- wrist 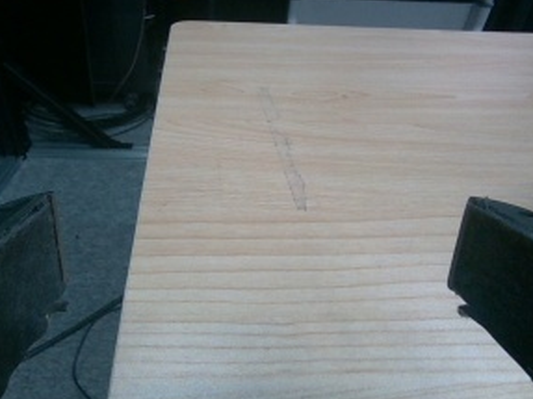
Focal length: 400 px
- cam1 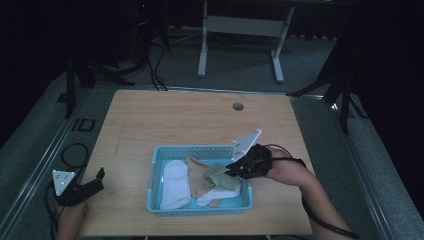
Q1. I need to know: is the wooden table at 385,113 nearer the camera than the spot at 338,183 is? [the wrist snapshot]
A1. No

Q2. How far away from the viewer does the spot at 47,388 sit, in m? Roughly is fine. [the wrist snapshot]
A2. About 0.55 metres

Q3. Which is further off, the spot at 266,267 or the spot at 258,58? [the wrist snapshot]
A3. The spot at 258,58

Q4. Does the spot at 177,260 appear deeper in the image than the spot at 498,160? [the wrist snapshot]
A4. No

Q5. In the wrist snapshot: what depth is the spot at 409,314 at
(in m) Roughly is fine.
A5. About 0.16 metres

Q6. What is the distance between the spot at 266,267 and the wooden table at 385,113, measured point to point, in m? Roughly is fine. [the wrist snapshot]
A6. About 0.17 metres

